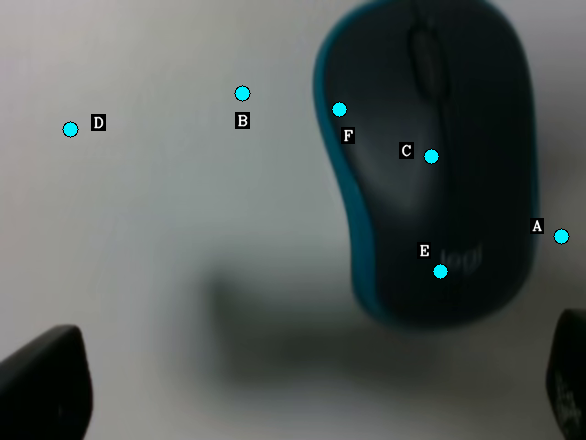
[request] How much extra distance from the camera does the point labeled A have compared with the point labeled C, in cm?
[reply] 5.0
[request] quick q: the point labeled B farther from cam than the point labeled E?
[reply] yes
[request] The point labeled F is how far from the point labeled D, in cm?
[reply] 8.5
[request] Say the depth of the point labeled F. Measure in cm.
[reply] 15.3
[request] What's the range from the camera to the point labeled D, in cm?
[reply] 17.6
